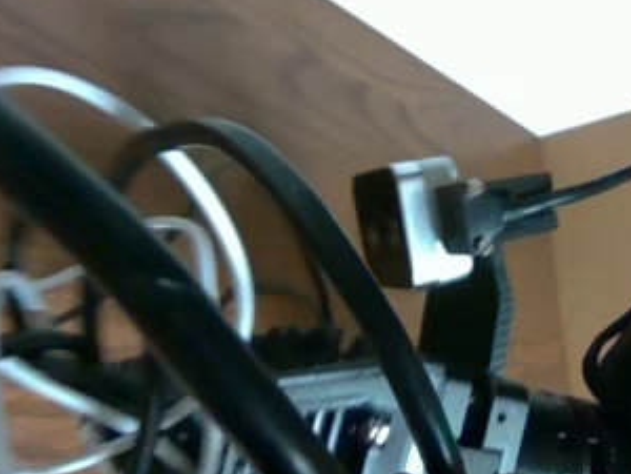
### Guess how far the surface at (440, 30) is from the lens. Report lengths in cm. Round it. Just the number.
68

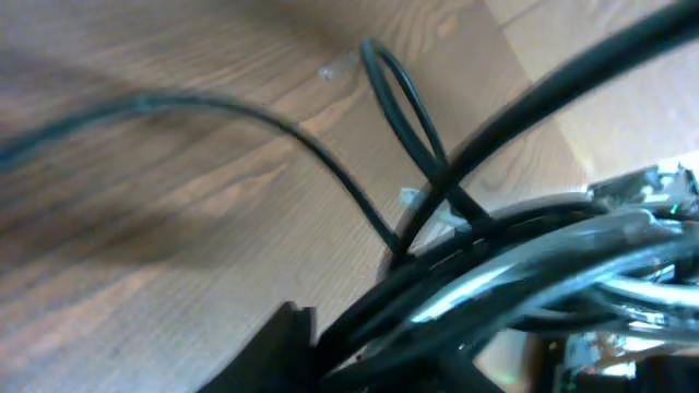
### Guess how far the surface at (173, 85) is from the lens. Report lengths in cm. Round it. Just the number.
24

